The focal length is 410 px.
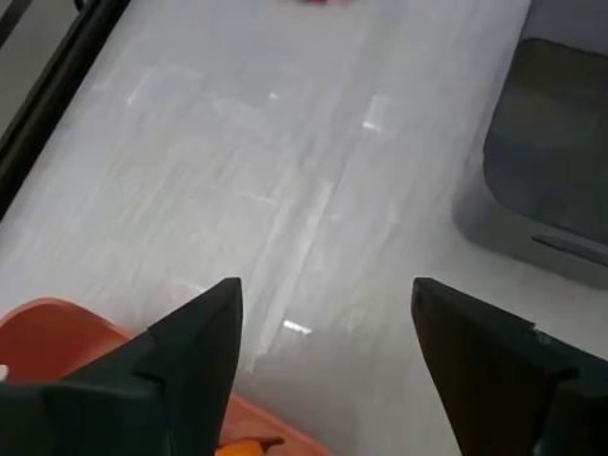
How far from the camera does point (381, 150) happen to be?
0.306m

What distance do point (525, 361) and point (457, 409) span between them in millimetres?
28

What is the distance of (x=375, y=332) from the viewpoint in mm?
269

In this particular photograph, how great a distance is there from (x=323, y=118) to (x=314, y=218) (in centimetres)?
8.0

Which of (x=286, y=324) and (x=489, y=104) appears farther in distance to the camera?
(x=489, y=104)

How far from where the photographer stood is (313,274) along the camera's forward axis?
282 mm

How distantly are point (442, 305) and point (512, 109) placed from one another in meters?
0.270

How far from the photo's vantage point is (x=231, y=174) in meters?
0.306

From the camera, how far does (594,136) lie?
11.73 inches

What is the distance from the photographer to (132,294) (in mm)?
284

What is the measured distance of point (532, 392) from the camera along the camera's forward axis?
63mm

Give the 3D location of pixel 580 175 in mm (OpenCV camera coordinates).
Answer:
(193, -37, 291)

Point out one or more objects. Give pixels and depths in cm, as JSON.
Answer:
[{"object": "terracotta basket", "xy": [34, 355], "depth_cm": 23.0}]

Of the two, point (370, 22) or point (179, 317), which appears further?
point (370, 22)

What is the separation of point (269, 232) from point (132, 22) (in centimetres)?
22.9

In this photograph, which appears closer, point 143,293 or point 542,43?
point 143,293

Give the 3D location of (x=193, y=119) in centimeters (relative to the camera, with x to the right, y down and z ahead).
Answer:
(-8.8, -8.5, 32.1)

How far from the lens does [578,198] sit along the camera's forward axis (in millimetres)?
286
